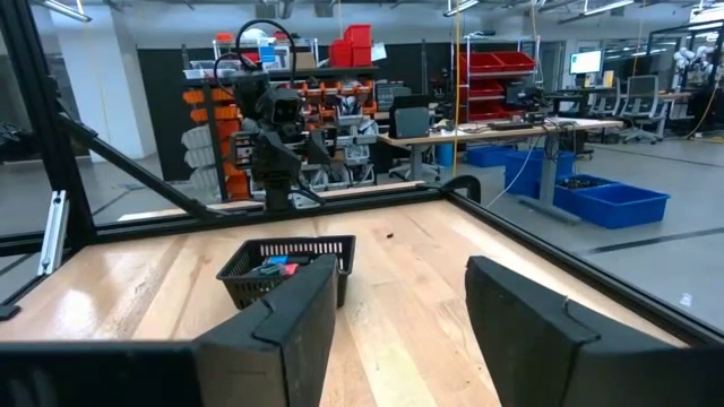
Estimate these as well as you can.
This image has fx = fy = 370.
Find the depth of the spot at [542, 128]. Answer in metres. The spot at [542, 128] has a depth from the camera of 2.528m.
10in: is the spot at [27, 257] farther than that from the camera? Yes.
